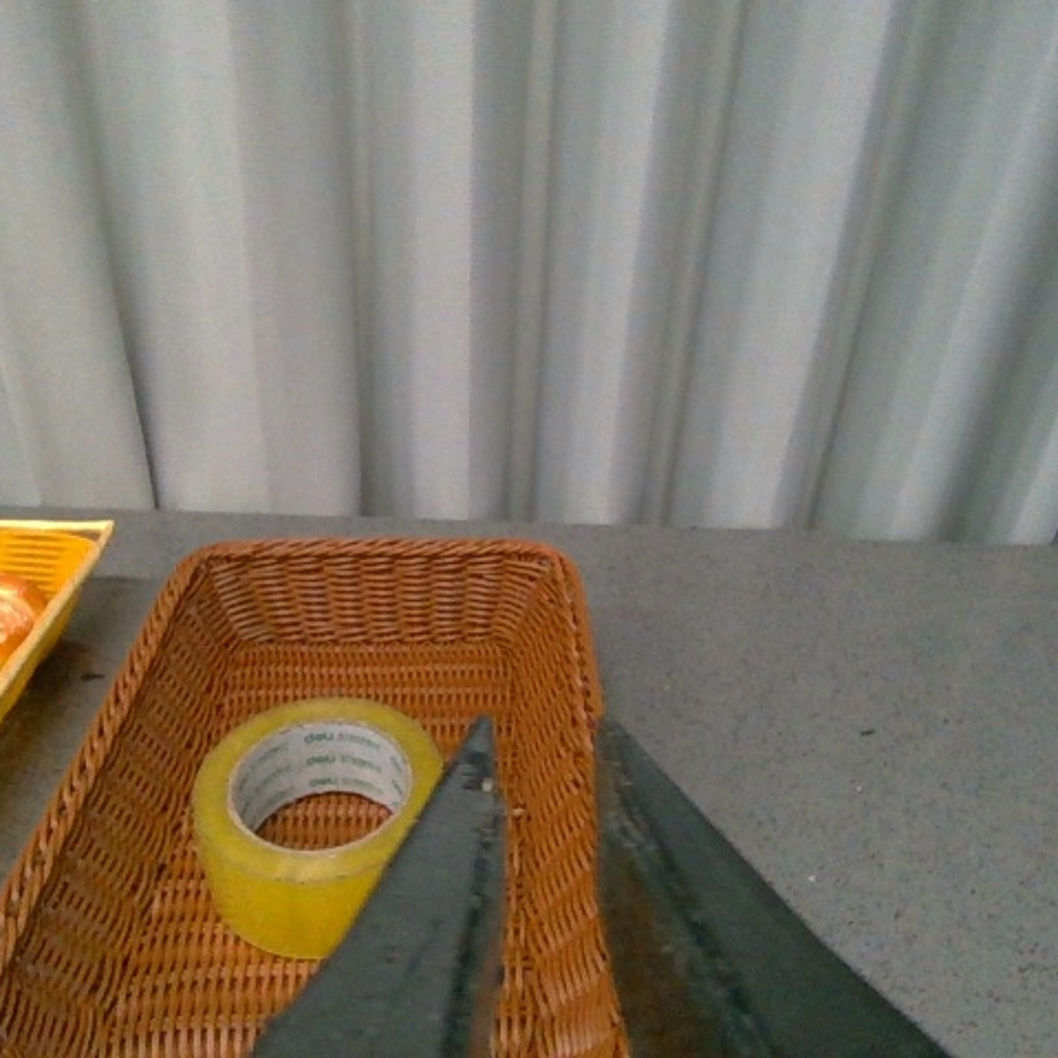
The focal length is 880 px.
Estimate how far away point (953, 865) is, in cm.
42.4
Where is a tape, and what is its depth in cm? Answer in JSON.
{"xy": [289, 902], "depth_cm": 34.4}
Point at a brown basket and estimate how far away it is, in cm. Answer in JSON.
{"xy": [104, 953], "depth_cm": 35.9}
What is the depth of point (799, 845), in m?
0.435
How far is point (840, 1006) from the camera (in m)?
0.060
